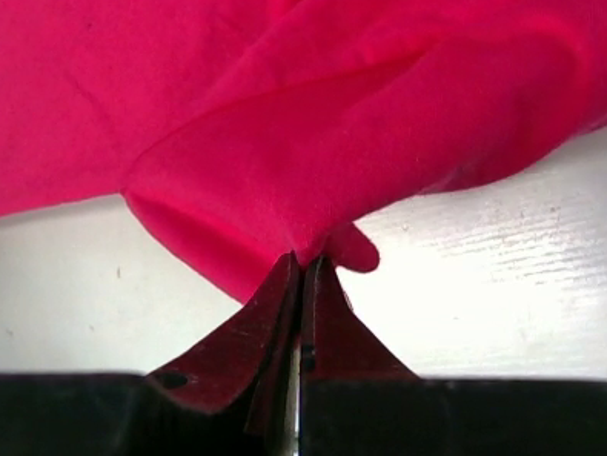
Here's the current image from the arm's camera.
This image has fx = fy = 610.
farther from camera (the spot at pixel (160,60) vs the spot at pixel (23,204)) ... the spot at pixel (23,204)
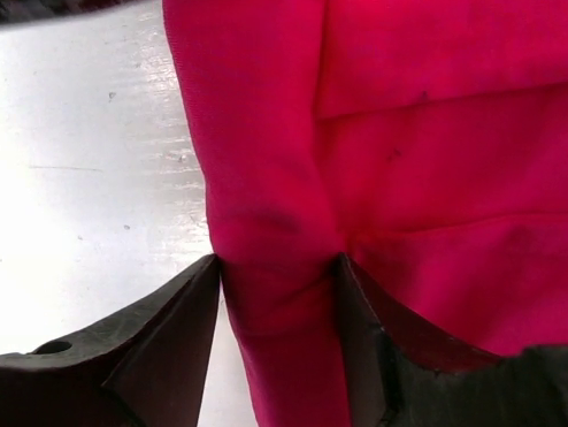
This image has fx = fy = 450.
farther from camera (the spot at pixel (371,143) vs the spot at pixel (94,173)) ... the spot at pixel (94,173)
